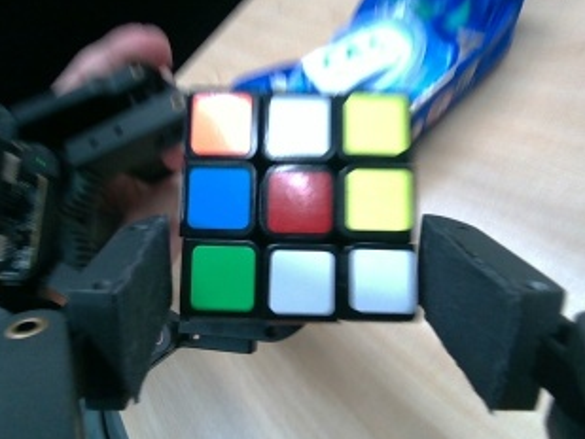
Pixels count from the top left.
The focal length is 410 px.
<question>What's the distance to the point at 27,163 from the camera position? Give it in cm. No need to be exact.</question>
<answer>about 13 centimetres</answer>
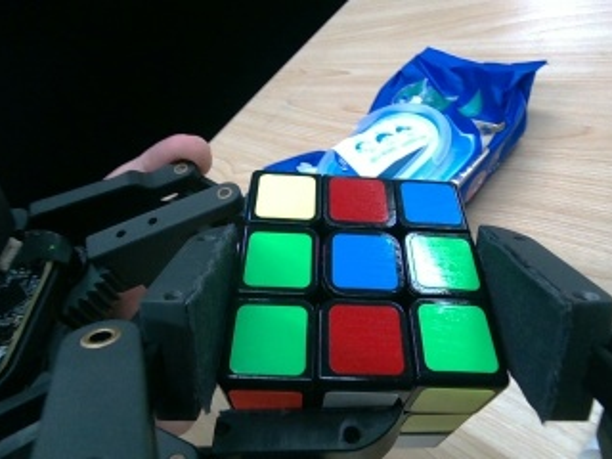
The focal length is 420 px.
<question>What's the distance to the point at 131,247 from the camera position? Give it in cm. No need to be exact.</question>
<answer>about 13 centimetres</answer>
